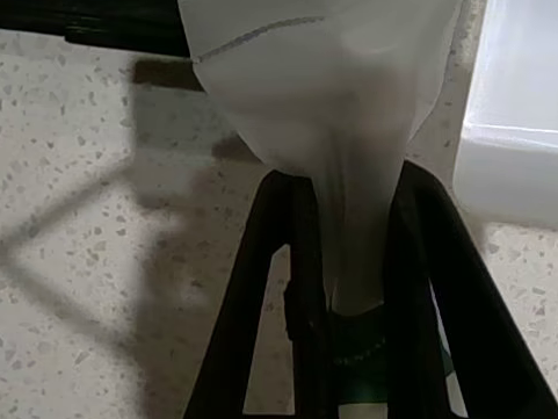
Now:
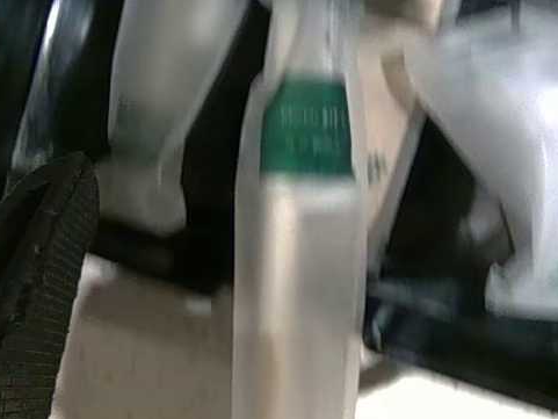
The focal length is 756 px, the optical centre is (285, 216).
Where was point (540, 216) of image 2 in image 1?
out of view
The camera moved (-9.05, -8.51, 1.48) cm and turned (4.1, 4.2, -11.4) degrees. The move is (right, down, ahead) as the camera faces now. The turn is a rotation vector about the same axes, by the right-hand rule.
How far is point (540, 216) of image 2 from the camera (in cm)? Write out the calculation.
Same point in image 1: out of view, so can't triangulate
Depth ≈ 19.5 cm
